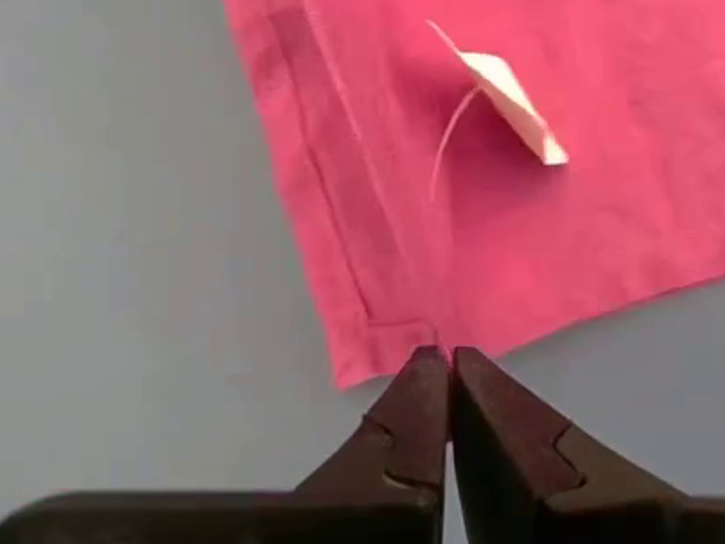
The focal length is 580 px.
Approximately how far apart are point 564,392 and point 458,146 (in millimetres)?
80

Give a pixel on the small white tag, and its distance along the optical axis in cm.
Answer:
(512, 99), 15.9 cm

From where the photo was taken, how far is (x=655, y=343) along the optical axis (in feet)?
0.530

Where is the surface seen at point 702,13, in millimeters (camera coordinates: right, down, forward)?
(97, -74, 159)

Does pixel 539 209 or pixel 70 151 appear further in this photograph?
pixel 70 151

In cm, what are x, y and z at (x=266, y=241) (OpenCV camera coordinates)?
(-3.1, -1.0, 19.4)

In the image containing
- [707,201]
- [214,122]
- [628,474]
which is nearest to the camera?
[628,474]

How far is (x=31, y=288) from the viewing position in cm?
22.0

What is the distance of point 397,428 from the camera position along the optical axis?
7.3 cm

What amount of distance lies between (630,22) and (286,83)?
10.6 cm

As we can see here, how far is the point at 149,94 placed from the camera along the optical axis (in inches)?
8.09

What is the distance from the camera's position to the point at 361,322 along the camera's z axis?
0.181 meters

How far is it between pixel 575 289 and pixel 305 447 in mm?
98

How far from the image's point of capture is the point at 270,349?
0.638 feet

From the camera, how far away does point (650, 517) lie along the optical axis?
4.0 centimetres

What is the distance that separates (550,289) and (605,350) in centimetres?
2.4

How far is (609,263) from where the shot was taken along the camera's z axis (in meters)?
0.165

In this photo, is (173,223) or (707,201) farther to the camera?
(173,223)
